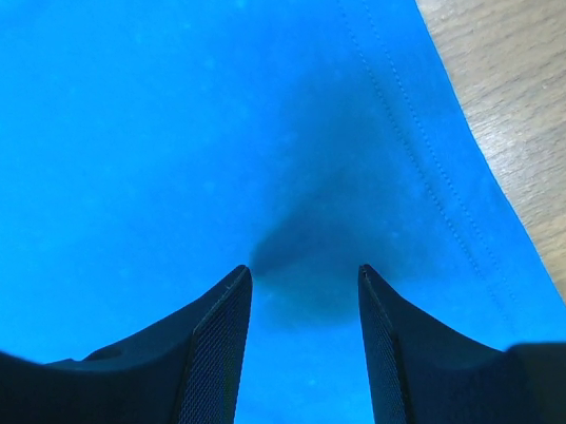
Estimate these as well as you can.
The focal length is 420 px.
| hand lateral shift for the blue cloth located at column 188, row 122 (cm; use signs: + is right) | -3.7 |
